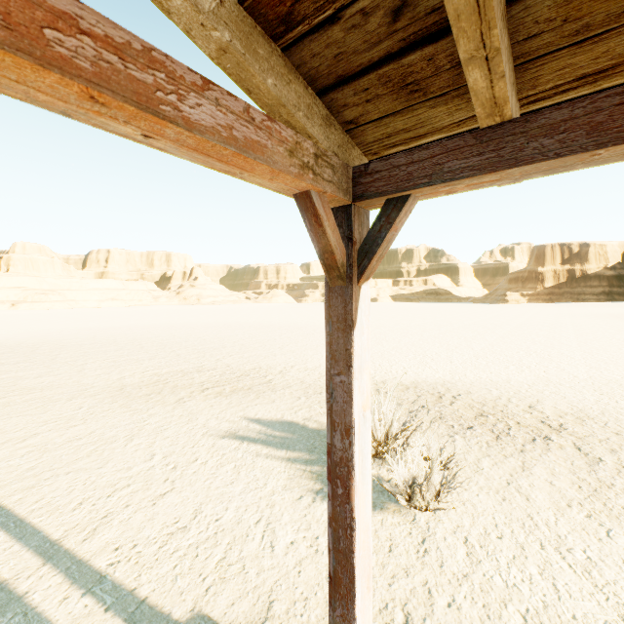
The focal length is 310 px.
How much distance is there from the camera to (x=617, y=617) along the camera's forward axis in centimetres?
251

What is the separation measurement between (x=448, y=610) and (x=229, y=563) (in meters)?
2.00

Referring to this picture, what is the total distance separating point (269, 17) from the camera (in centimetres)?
106

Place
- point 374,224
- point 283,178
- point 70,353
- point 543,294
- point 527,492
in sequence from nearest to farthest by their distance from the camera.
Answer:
1. point 283,178
2. point 374,224
3. point 527,492
4. point 70,353
5. point 543,294

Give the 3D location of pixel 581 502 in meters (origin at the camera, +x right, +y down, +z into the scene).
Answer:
(3.37, 2.39, 3.90)

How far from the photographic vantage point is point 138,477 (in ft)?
15.0

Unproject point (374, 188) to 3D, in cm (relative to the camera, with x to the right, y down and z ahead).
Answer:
(29, -57, 144)

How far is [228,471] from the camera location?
15.4 feet

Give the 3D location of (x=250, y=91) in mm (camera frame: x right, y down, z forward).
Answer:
(-231, -825, 1166)

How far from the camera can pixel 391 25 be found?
3.40 feet

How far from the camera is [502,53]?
910 mm

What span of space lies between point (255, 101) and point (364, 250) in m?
0.77

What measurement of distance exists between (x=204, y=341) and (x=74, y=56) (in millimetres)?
19002

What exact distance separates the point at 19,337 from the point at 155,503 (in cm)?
2515

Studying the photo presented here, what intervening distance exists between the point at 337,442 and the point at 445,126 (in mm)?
1601

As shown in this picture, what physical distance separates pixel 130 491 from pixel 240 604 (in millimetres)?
2415

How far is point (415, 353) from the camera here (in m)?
14.1

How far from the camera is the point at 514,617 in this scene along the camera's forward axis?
2.52 metres

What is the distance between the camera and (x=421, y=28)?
3.38ft

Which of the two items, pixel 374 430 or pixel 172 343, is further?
pixel 172 343

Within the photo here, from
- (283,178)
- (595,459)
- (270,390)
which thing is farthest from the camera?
(270,390)

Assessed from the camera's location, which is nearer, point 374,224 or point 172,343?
point 374,224

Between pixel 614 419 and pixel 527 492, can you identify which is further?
pixel 614 419
